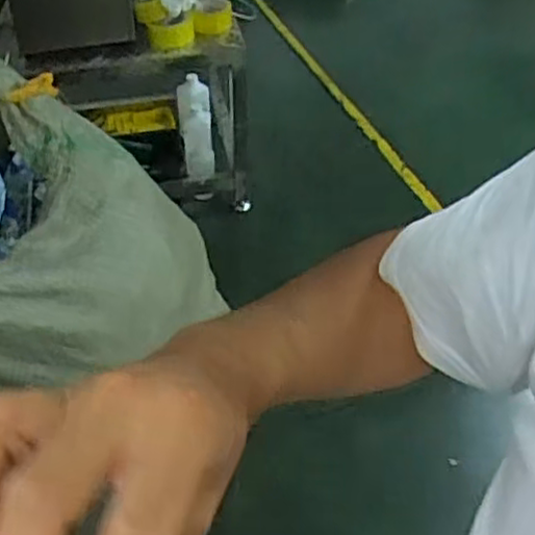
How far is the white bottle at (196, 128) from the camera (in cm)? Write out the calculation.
Edges: (190, 72), (200, 184)
Physical size ~ 30.5 cm
Size in the image = sqrt((200 - 190)**2 + (184 - 72)**2) = 112 px
Focal length ~ 720 px
Depth = focal length * physical size / size in the image = 720 * 30.5 / 112 = 196.1 cm
